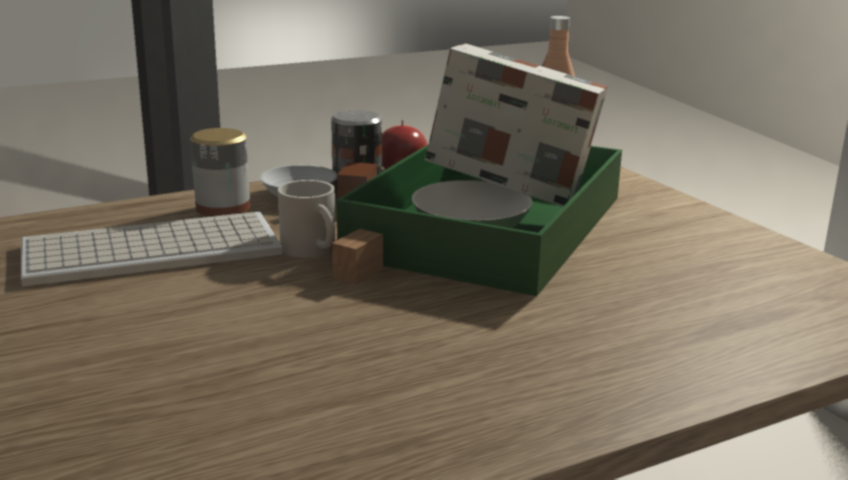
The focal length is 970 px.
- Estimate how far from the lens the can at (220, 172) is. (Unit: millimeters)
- ~1291 millimetres
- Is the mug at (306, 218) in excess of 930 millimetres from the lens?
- Yes
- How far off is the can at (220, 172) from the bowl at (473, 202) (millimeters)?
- ~344 millimetres
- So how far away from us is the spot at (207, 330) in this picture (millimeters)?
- ~1013 millimetres
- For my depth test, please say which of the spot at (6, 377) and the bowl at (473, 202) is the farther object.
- The bowl at (473, 202)
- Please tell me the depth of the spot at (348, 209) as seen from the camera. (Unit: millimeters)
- ~1174 millimetres
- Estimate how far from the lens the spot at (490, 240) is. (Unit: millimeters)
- ~1107 millimetres
